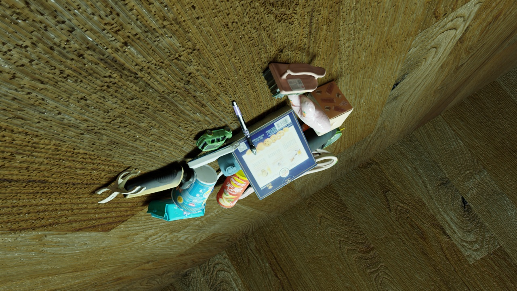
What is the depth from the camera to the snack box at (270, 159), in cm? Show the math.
Edges: (241, 169), (302, 132)
Actual size parallel to the image plane ~ 18.2 cm
Apparent size = sqrt((302 - 241)**2 + (169 - 132)**2) = 71 px
Focal length ~ 370 px
Distance = focal length * actual size / apparent size = 370 * 18.2 / 71 = 94.8 cm
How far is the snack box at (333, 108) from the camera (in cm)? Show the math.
Edges: (319, 86), (344, 121)
Actual size parallel to the image plane ~ 11.1 cm
Apparent size = sqrt((344 - 319)**2 + (121 - 86)**2) = 43 px
Distance = focal length * actual size / apparent size = 370 * 11.1 / 43 = 95.5 cm
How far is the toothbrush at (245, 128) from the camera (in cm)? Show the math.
Edges: (232, 100), (255, 155)
Actual size parallel to the image plane ~ 13.0 cm
Apparent size = sqrt((255 - 232)**2 + (155 - 100)**2) = 60 px
Distance = focal length * actual size / apparent size = 370 * 13.0 / 60 = 80.2 cm
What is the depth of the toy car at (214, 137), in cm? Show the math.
Edges: (196, 143), (232, 134)
Actual size parallel to the image plane ~ 8.3 cm
Apparent size = sqrt((232 - 196)**2 + (143 - 134)**2) = 37 px
Distance = focal length * actual size / apparent size = 370 * 8.3 / 37 = 83.0 cm
